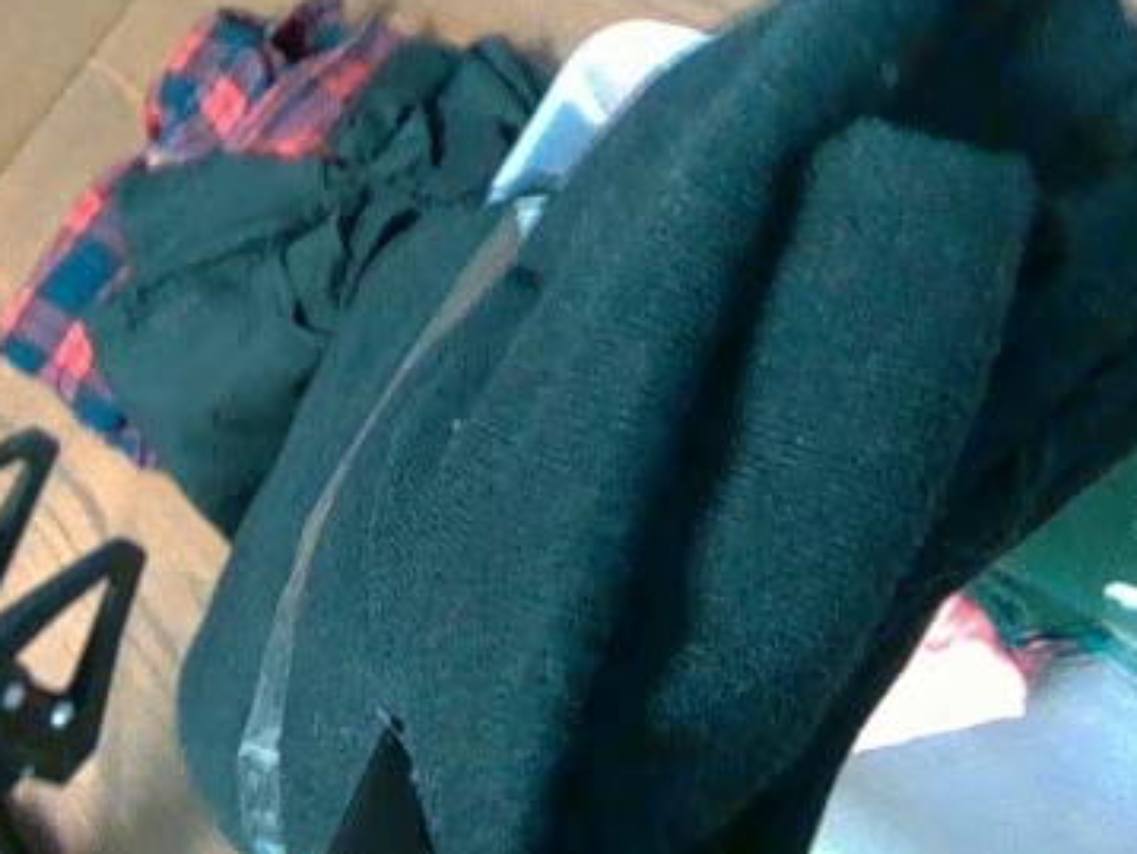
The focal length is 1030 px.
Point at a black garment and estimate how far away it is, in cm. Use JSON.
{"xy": [258, 230], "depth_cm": 57.0}
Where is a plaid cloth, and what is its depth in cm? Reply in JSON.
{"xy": [258, 87], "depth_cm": 62.8}
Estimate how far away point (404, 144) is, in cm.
55.8
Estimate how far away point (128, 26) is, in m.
0.85
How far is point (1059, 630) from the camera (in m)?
0.33
